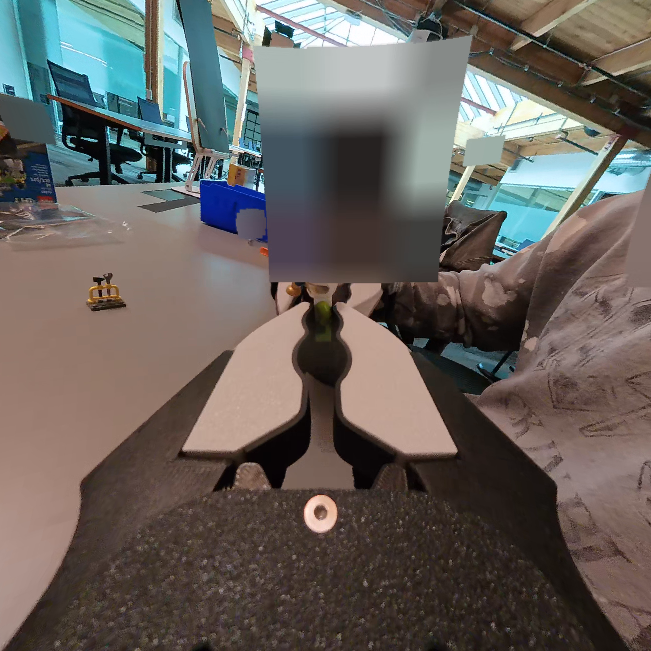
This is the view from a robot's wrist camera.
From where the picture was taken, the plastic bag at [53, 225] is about 402 mm away.
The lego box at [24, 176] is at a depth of 418 mm.
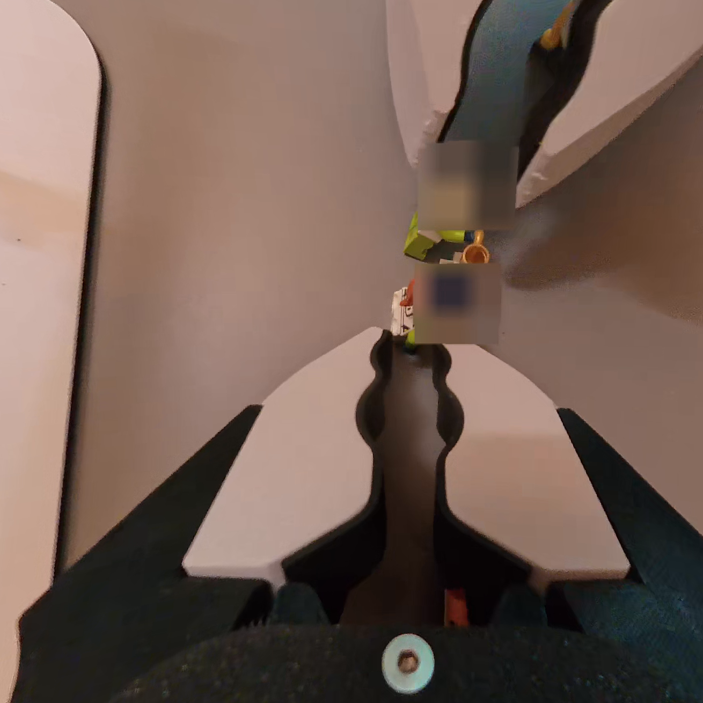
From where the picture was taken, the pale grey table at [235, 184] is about 159 mm away.
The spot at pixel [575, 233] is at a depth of 163 mm.
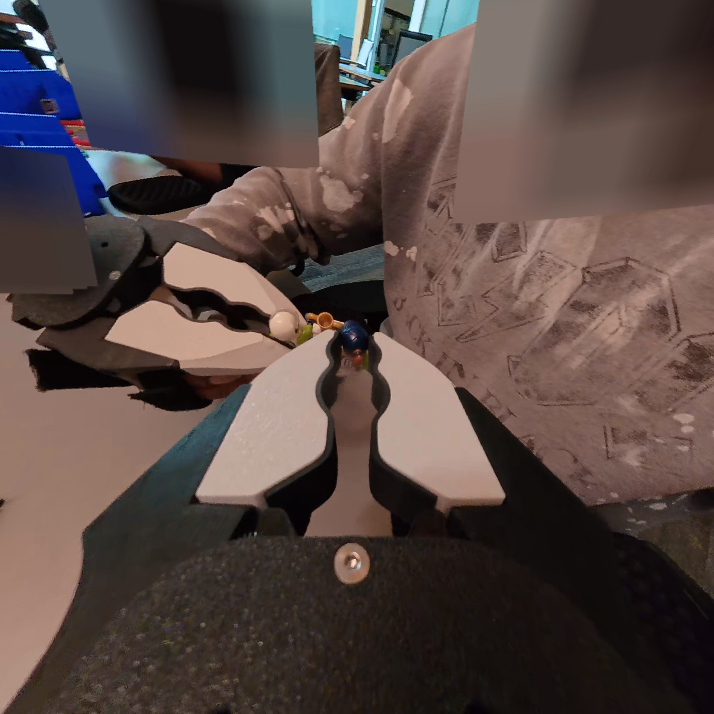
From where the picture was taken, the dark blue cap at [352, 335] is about 134 mm away.
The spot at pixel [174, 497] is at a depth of 62 mm.
